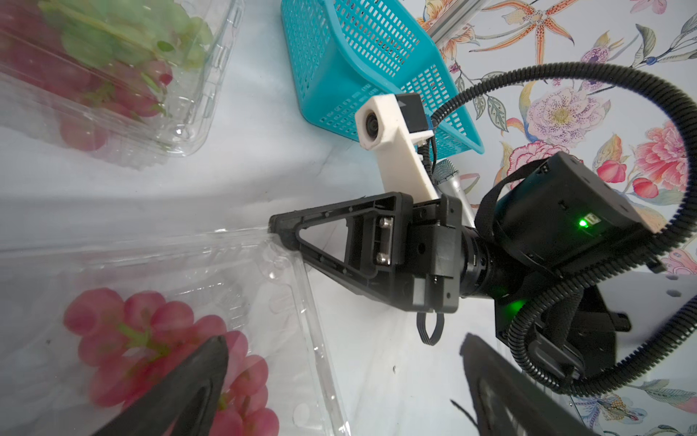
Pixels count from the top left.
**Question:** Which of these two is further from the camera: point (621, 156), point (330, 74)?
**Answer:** Point (621, 156) is further away.

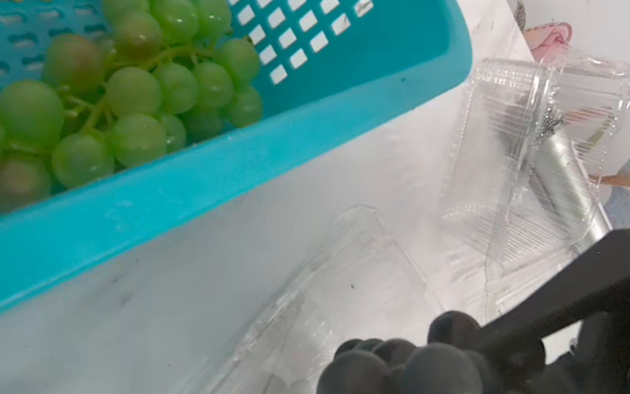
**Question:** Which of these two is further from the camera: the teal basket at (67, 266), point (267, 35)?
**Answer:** Point (267, 35) is further away.

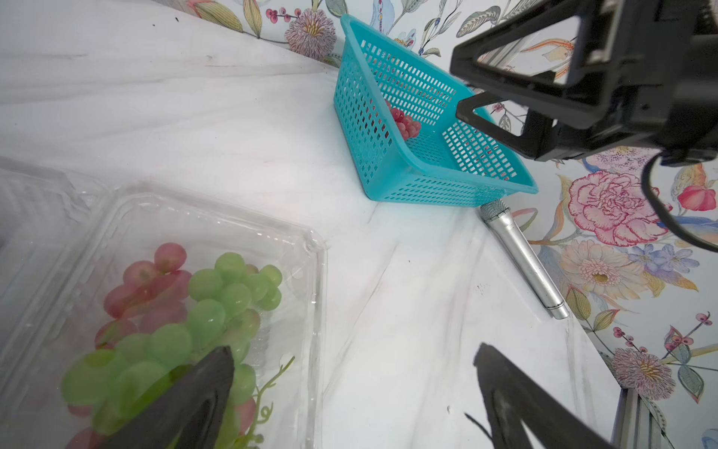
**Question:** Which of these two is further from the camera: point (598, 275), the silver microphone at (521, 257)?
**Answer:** Point (598, 275) is further away.

